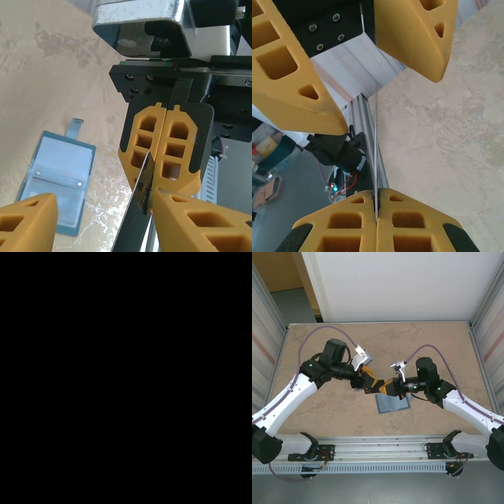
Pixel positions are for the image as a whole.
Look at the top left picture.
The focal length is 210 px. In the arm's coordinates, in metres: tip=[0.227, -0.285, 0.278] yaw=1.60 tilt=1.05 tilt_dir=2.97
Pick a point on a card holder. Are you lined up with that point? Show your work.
Card holder: at (58, 181)
Going straight down, the gripper lands at: (45, 235)
Error right in the image ~ 0.008 m
Error up in the image ~ 0.080 m
Image right, in the arm's axes = (cos(yaw), sin(yaw)) = (cos(1.60), sin(1.60)) = (-0.029, 1.000)
Image up, in the arm's axes = (-sin(yaw), cos(yaw)) = (-1.000, -0.029)
Move = error right * image right + error up * image up = 0.008 * (-0.029, 1.000) + 0.080 * (-1.000, -0.029) = (-0.080, 0.006) m
New position = tip + move = (0.227, -0.285) + (-0.080, 0.006) = (0.147, -0.279) m
Distance to move = sqrt((-0.080)**2 + 0.006**2) = 0.080 m
Lined up (within 0.02 m)? 0.080 >= 0.02, so no
